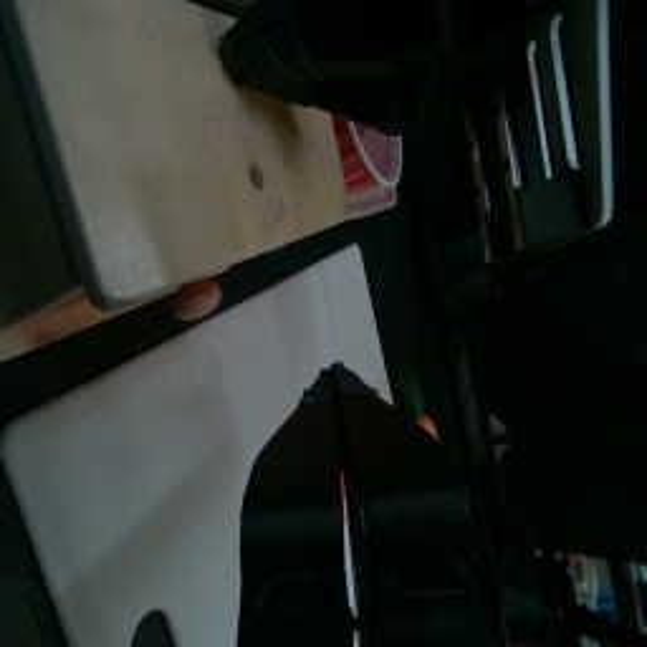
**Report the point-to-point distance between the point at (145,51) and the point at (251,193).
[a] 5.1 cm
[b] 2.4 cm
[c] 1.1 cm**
[a]

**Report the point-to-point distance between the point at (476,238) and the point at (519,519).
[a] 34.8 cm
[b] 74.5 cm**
[a]

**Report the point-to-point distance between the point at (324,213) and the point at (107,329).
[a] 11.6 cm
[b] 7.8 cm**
[a]

